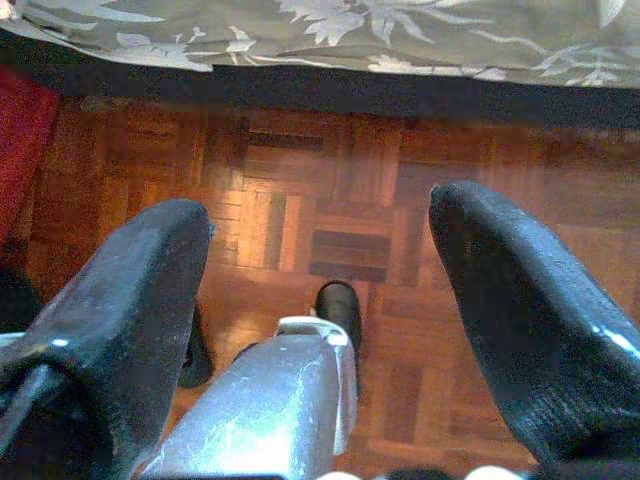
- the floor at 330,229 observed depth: 679 mm
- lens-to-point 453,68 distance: 457 mm
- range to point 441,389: 658 mm
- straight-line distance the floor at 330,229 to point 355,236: 44 mm
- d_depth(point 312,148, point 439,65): 225 mm
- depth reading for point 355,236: 673 mm
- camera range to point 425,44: 416 mm
